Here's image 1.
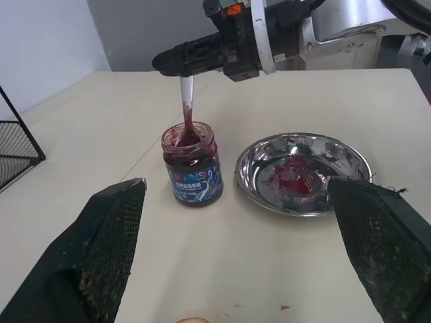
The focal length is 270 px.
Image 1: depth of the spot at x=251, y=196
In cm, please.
About 26.7 cm.
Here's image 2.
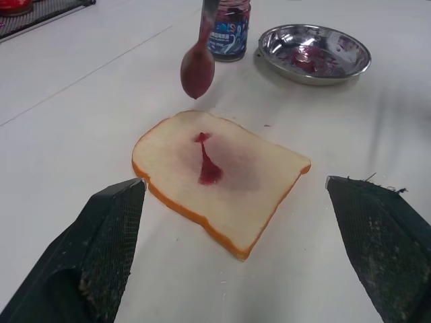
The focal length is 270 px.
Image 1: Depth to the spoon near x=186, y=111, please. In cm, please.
Somewhere near 26.6 cm.
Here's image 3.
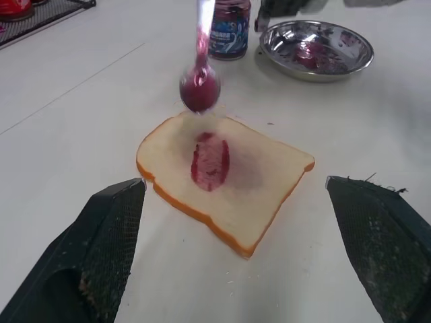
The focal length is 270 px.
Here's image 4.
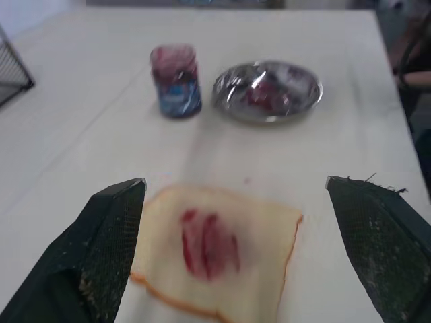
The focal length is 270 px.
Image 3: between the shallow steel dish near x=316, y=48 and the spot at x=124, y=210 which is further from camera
The shallow steel dish near x=316, y=48 is the more distant one.
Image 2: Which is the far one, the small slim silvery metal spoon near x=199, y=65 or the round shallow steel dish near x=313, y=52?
I think the round shallow steel dish.
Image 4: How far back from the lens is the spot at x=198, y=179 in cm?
27.8 cm or so.
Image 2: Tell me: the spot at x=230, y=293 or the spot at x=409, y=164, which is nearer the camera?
The spot at x=230, y=293 is nearer.
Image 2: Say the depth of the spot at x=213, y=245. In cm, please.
It's about 18.9 cm away.
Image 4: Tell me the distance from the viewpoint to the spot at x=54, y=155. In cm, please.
32.0 cm.
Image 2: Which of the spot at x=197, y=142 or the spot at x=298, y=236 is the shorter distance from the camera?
That would be the spot at x=298, y=236.
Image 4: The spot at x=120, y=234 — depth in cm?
That's 7.5 cm.
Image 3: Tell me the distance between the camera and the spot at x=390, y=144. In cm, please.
It's about 26.0 cm away.
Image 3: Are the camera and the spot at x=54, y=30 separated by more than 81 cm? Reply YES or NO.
NO
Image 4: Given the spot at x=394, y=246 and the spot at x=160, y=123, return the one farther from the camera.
That would be the spot at x=160, y=123.
